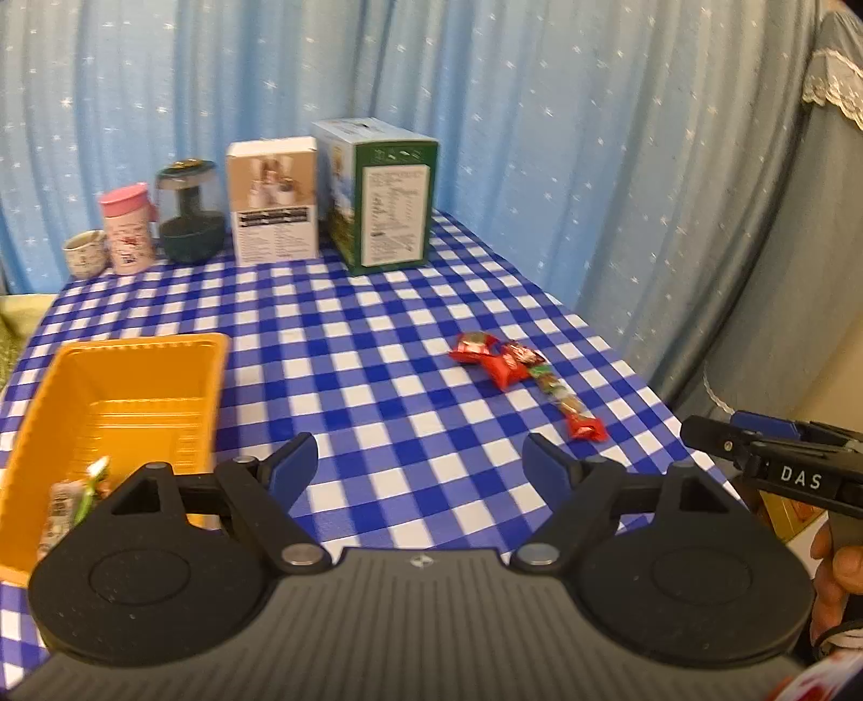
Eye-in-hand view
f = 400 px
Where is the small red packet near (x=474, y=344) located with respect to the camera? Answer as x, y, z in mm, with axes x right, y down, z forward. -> (62, 4, 454)
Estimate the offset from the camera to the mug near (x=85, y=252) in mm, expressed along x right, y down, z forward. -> (-578, -153, 501)
